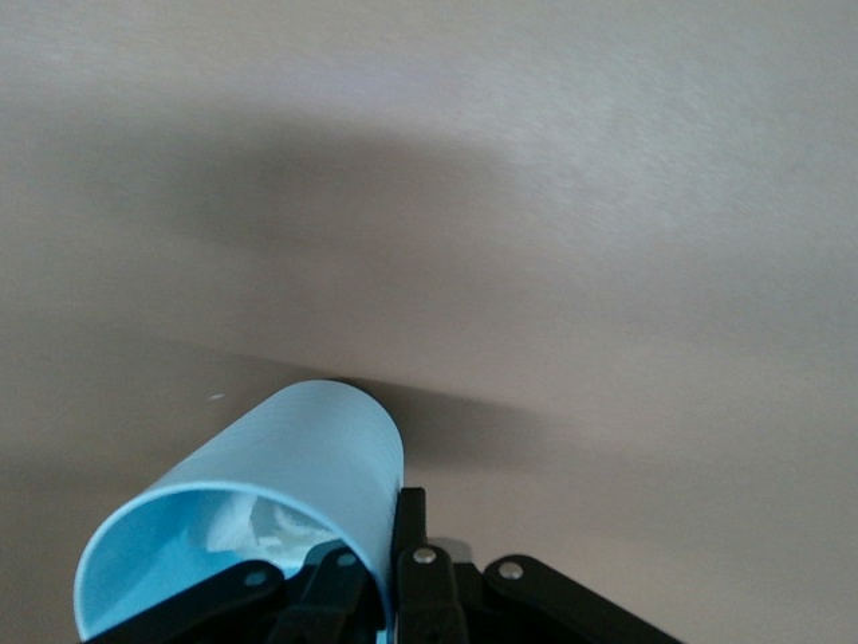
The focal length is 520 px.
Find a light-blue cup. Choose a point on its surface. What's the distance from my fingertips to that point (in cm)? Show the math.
Where the fingertips would meet: at (397, 513), depth ~ 16.4 cm
Light-blue cup: at (302, 475), depth ~ 12.1 cm
Ahead = object depth - fingertip depth = 12.1 - 16.4 = -4.3 cm
Right of the fingertips ~ -2.0 cm
Down from the fingertips ~ -2.4 cm
Straight-line distance = sqrt(ahead**2 + right**2 + down**2) = sqrt((-4.3)**2 + (-2.0)**2 + (-2.4)**2) = 5.3 cm
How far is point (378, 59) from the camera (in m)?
0.156
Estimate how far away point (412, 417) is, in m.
0.193
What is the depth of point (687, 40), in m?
0.152
